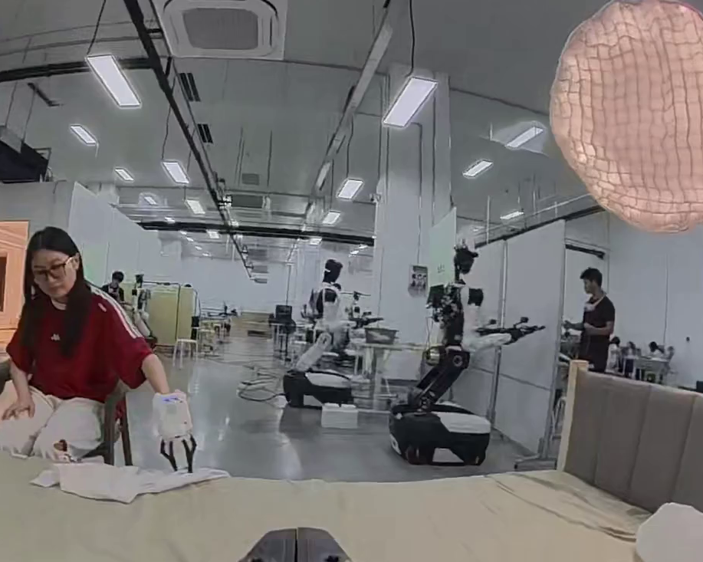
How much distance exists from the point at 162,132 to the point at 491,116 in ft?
18.964

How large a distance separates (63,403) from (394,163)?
612.5 cm

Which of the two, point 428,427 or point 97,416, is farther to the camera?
point 428,427

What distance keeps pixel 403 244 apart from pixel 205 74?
4.340 metres

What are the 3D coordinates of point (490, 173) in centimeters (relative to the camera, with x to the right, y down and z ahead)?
(277.4, -216.9, 835.5)

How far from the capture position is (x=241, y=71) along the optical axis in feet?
21.667

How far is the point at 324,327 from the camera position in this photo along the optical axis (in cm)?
438.7

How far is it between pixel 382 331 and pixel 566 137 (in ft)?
10.604

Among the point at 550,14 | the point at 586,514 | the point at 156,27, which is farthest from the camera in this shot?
the point at 550,14

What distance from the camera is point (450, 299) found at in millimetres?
3016

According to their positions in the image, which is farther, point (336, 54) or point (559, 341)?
point (336, 54)

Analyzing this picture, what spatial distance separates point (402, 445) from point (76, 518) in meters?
2.438

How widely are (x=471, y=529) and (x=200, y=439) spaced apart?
2637 millimetres

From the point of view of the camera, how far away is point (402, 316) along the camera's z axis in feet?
20.426

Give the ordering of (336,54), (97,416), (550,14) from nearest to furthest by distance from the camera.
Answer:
(97,416) < (550,14) < (336,54)

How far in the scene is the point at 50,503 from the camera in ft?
2.365

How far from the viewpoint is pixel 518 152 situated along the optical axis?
26.003ft

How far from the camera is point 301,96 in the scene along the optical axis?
277.68 inches

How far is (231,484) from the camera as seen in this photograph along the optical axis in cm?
103.2

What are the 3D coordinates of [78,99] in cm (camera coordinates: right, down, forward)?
(-438.3, -322.8, 595.8)

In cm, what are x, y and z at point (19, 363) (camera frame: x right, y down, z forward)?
(-121.9, 27.2, 126.6)

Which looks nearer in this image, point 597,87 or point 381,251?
point 597,87

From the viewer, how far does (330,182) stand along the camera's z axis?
27.110ft
